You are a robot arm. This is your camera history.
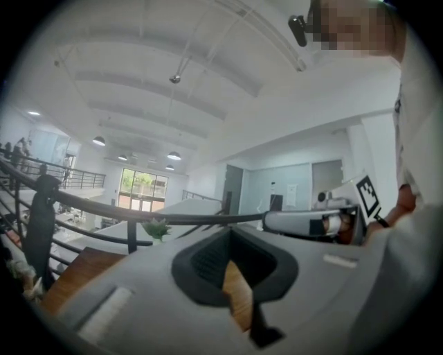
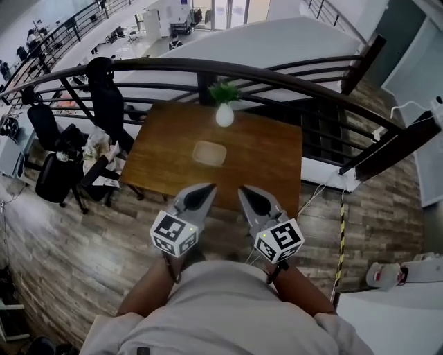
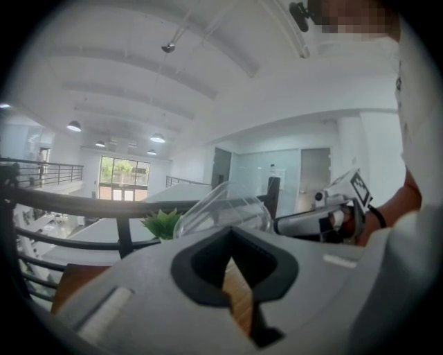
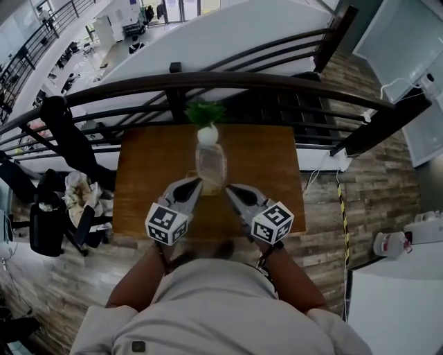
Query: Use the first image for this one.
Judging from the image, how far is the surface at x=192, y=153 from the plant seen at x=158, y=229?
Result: 20.9 ft.
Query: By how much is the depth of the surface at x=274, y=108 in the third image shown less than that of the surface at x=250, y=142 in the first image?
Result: 2.1 ft.
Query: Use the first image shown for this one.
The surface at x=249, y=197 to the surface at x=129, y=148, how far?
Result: 24.6 ft.
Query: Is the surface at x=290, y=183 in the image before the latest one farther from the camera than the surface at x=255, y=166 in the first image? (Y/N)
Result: N.
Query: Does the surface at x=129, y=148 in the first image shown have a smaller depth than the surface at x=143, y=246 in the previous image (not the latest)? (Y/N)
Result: N.
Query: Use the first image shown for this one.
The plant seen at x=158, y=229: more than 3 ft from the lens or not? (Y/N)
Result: N.
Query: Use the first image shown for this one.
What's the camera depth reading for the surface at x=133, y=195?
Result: 17.5 ft.
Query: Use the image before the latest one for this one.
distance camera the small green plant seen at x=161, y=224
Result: 1.1 ft.
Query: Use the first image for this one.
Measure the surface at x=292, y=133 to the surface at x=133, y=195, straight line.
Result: 27.0 ft.
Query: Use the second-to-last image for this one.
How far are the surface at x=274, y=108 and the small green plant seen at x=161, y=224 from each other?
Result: 6.9 ft.
